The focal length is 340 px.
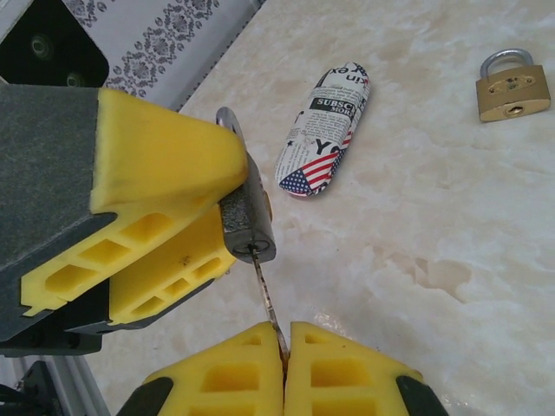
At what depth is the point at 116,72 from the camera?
598 millimetres

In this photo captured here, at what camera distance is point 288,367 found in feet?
0.222

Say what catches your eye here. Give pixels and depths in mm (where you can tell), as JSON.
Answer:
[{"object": "padlock", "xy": [247, 227], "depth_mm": 89}, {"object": "key", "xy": [264, 295]}]

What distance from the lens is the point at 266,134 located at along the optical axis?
1.451ft

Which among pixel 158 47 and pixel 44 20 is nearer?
pixel 44 20

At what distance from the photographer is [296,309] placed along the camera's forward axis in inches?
11.66

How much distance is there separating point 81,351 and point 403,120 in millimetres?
323

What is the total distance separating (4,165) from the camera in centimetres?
7.9

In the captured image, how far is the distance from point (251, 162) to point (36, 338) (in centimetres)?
8.7

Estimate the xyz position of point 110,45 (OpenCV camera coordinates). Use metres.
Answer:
(-0.287, -0.286, 0.580)

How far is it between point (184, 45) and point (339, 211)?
528mm

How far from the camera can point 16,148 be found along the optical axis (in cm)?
8.1

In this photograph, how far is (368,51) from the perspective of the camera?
1.375 ft

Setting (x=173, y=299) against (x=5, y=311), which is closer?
(x=5, y=311)

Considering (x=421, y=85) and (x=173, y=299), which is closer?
(x=173, y=299)

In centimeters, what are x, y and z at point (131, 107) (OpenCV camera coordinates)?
(-3.6, -2.6, 8.4)

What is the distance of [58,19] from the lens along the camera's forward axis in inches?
5.08

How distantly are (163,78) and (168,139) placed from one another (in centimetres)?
64.9
